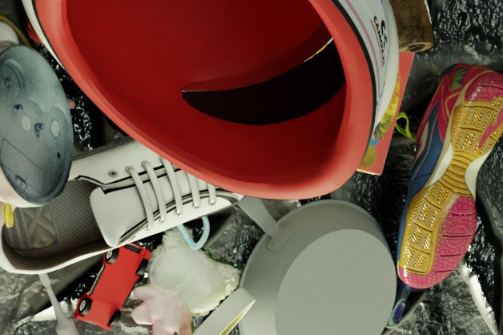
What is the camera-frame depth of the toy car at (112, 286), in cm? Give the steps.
Edge pixels: (136, 244), (91, 323)
Actual size across the view ≈ 8.5 cm
Size in the image = √((136 - 91)² + (323 - 244)²) = 91 px
Focal length ≈ 730 px
Depth = focal length × actual size / size in the image = 730 × 8.5 / 91 = 68.2 cm
